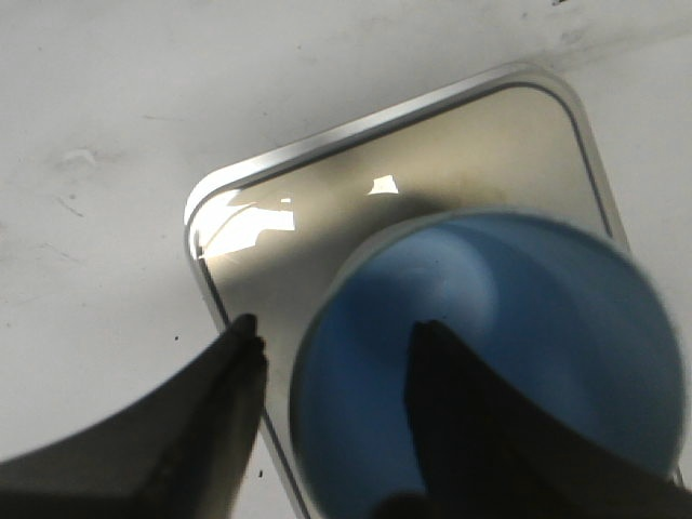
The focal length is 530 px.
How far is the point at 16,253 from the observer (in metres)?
0.210

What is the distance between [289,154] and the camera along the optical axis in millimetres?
178

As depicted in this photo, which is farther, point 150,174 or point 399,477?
point 150,174

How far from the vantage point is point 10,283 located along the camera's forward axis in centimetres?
21.1

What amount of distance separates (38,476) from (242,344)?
4.9 centimetres

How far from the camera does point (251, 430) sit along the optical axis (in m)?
0.116

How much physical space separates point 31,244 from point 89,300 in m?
0.031

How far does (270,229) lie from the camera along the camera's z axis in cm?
17.6

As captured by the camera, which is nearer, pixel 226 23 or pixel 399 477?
pixel 399 477

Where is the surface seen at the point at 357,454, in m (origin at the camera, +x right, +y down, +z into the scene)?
(0.003, 0.064, 0.156)

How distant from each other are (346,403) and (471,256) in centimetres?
6.3

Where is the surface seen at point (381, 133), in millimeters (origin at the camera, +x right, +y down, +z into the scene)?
(11, -34, 175)

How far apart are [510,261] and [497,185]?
0.087ft

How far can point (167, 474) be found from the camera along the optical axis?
0.064 meters

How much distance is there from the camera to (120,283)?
0.699 ft

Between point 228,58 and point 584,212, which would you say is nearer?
point 584,212

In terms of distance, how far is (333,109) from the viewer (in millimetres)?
210

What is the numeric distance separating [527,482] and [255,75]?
176mm

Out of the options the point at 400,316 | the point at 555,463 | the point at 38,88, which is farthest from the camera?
the point at 38,88

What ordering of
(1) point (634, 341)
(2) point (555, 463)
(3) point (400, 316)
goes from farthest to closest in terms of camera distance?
(3) point (400, 316) > (1) point (634, 341) > (2) point (555, 463)

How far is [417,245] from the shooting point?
0.588ft

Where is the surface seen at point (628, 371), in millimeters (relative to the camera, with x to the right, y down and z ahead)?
(78, 38, 149)

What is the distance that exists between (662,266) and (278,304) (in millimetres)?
162
